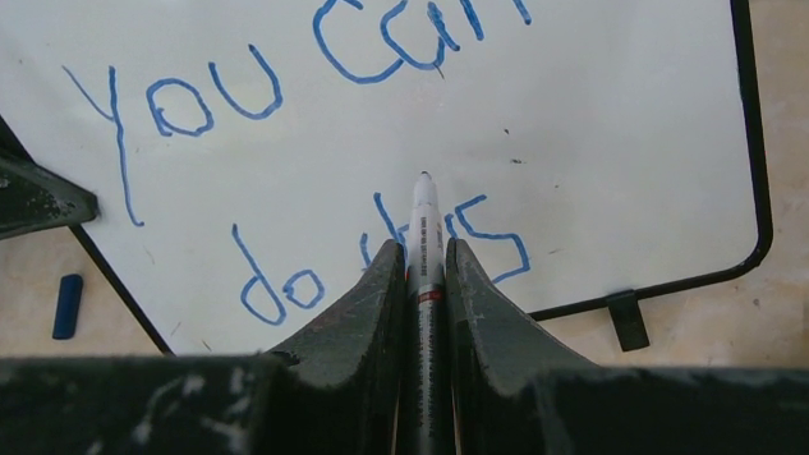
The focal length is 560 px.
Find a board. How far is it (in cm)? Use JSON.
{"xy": [344, 27], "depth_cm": 20.3}
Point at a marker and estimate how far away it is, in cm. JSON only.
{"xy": [423, 430], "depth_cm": 8.2}
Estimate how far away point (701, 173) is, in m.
0.224
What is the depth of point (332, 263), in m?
0.255
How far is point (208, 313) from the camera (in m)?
0.274
